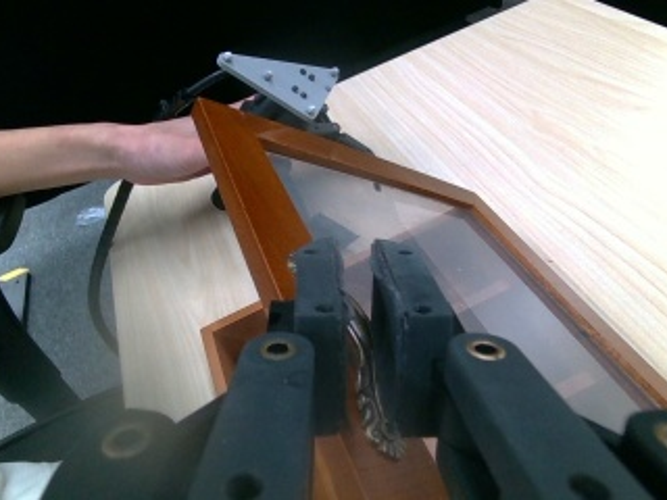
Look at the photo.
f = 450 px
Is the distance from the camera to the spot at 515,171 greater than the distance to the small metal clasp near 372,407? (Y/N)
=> Y.
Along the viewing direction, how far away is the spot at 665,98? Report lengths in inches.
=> I'd estimate 16.0 in.
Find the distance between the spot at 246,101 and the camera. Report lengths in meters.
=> 0.317 m from the camera.
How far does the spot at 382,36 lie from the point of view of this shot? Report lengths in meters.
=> 1.077 m from the camera.
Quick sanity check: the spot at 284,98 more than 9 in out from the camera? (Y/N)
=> Y.
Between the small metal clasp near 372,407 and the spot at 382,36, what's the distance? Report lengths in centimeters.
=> It comes to 112.4 cm.
